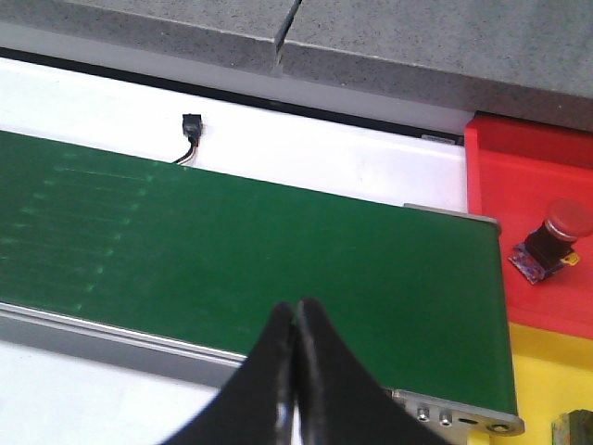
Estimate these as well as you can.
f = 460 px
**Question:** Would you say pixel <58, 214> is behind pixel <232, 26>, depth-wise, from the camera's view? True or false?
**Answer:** false

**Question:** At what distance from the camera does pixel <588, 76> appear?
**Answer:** 46.5 cm

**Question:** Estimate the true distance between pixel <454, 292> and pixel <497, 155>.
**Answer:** 25.4 cm

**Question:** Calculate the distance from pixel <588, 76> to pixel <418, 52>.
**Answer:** 17.2 cm

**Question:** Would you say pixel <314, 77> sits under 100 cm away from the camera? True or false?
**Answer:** true

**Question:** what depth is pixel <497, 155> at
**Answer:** 51.7 cm

